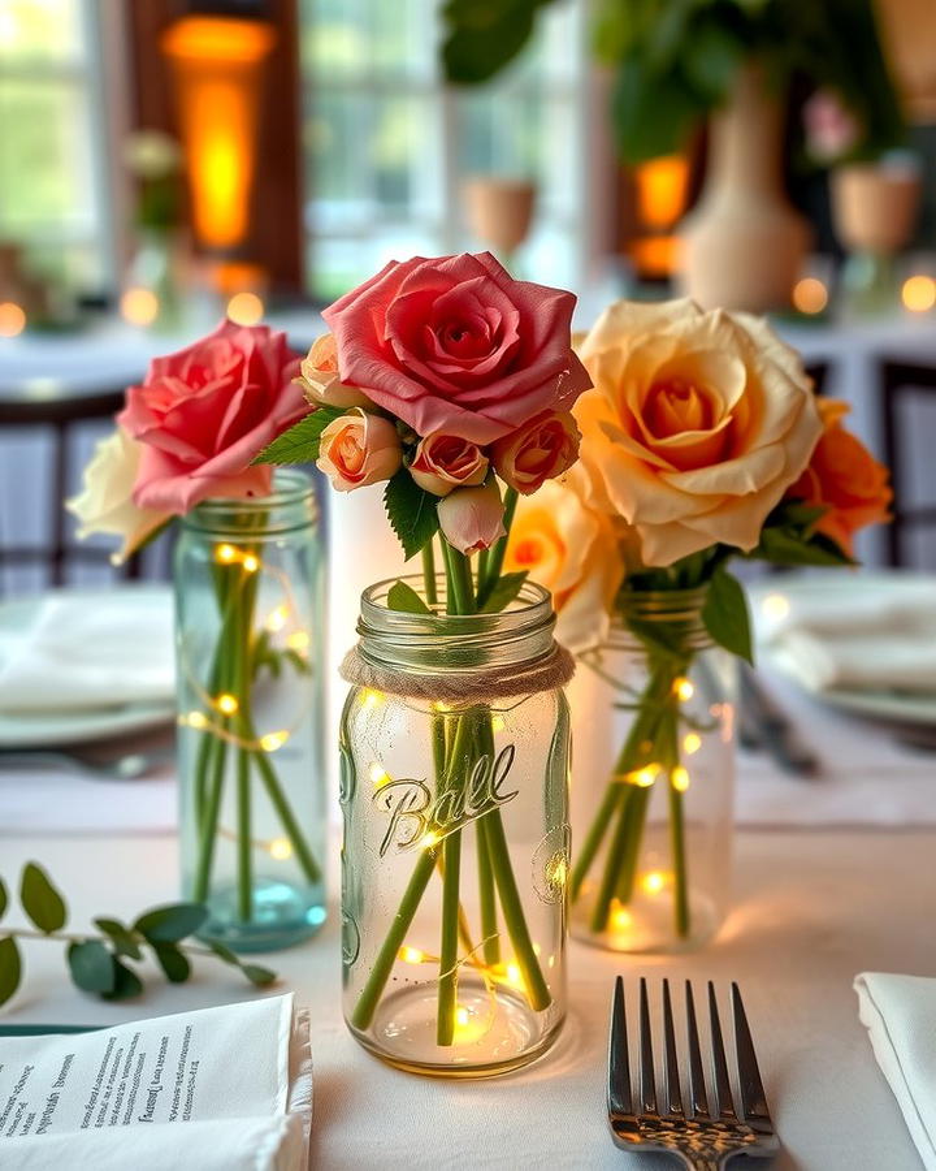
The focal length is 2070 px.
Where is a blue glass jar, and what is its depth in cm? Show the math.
Location: (252, 716)
Endpoints: (252, 950), (276, 474)
Apparent size = √((276 - 252)² + (950 - 474)²) = 477 px
True size ≈ 18.6 cm
Distance from the camera = focal length · true size / apparent size = 2070 · 18.6 / 477 = 80.7 cm
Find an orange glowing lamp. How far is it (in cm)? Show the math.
Location: (217, 117)
Endpoints: (217, 16), (222, 250)
Apparent size = √((222 - 217)² + (250 - 16)²) = 234 px
True size ≈ 38.7 cm
Distance from the camera = focal length · true size / apparent size = 2070 · 38.7 / 234 = 342.3 cm
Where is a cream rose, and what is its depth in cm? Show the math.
Location: (692, 423)
Endpoints: (658, 306), (728, 543)
Apparent size = √((728 - 658)² + (543 - 306)²) = 247 px
True size ≈ 8.8 cm
Distance from the camera = focal length · true size / apparent size = 2070 · 8.8 / 247 = 73.7 cm
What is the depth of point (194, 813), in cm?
81.0
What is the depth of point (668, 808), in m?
0.804
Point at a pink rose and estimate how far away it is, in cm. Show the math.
Location: (458, 346)
Endpoints: (323, 315), (583, 370)
Apparent size = √((583 - 323)² + (370 - 315)²) = 266 px
True size ≈ 8.4 cm
Distance from the camera = focal length · true size / apparent size = 2070 · 8.4 / 266 = 65.4 cm
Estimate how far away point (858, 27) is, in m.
2.072
